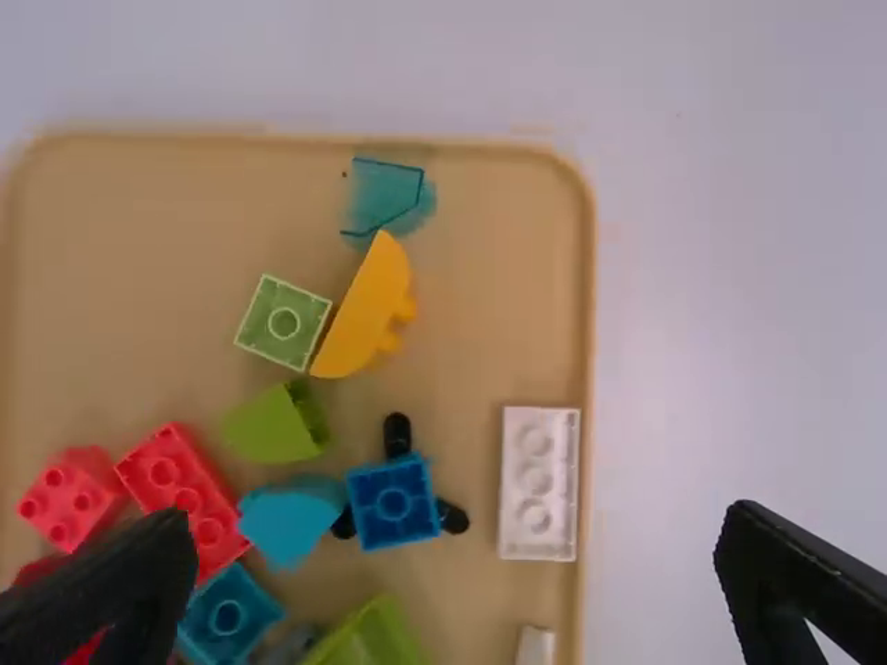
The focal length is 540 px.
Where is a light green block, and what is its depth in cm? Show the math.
Location: (284, 319)
Endpoints: (268, 359), (298, 288)
Size in pixels = √((298 - 268)² + (359 - 288)²) = 77 px
Physical size ≈ 3.2 cm
Distance from the camera = focal length × physical size / size in pixels = 540 × 3.2 / 77 = 22.4 cm
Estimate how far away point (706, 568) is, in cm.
24.2
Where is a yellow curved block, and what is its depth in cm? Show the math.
Location: (377, 298)
Endpoints: (345, 375), (406, 254)
Size in pixels = √((406 - 345)² + (375 - 254)²) = 136 px
Physical size ≈ 5.5 cm
Distance from the camera = focal length × physical size / size in pixels = 540 × 5.5 / 136 = 21.8 cm
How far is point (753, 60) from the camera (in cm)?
25.0
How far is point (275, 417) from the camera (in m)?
0.214
